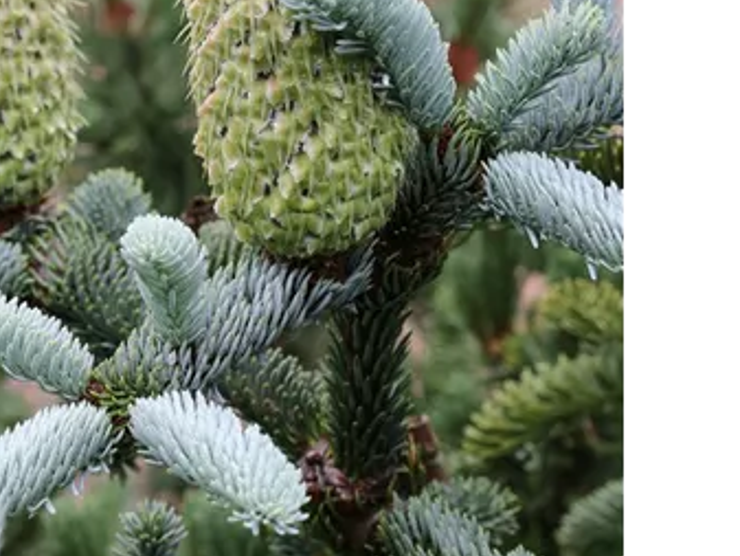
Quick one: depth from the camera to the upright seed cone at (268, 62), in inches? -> ~21.4 inches
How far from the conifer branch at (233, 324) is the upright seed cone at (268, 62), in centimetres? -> ~5.8 centimetres
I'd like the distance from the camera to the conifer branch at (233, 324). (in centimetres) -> ~54.0 centimetres
